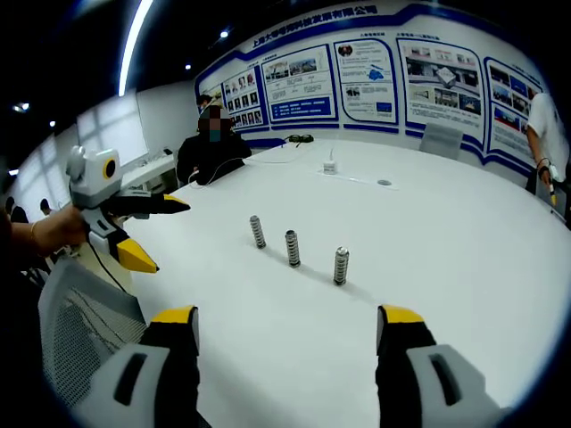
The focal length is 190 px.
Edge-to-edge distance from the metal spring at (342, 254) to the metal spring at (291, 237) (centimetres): 5.8 centimeters
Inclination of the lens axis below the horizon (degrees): 31°
